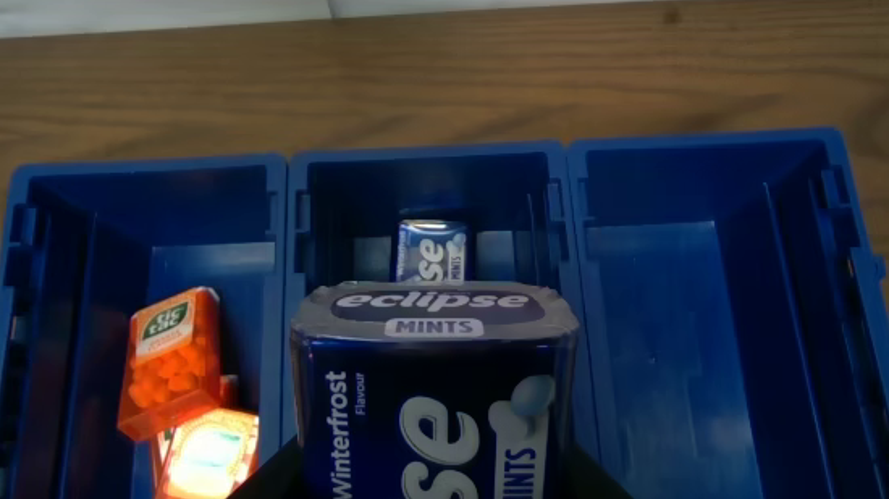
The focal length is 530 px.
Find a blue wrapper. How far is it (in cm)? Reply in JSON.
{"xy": [433, 252], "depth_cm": 23.3}
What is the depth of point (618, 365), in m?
0.247
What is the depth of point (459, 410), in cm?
6.8
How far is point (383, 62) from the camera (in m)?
0.295
